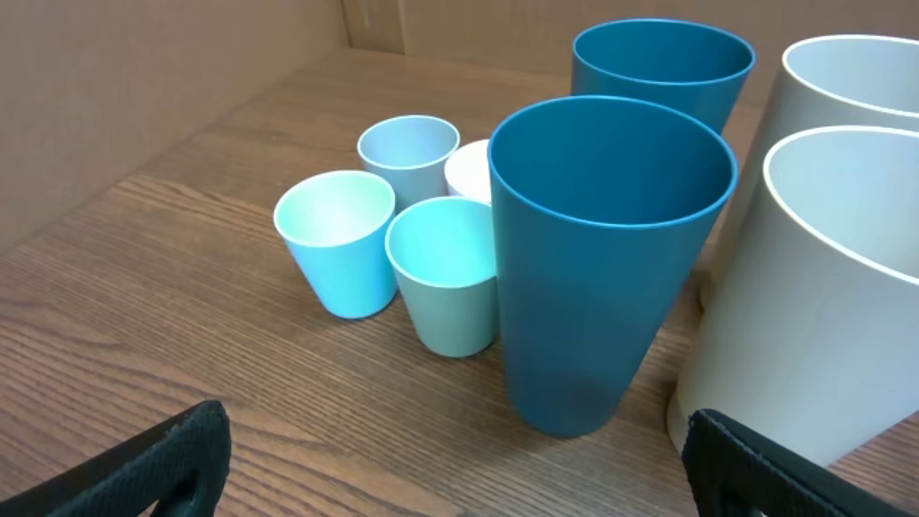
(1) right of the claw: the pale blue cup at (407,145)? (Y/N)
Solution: N.
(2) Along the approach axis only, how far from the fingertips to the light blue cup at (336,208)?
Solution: ~0.242 m.
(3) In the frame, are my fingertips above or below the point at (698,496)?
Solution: Above.
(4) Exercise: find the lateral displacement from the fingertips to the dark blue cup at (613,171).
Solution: 0.073 m to the right.
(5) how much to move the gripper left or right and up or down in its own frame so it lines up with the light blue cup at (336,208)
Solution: 0.089 m to the left, 0.041 m down.
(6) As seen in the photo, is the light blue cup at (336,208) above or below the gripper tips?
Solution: Above.
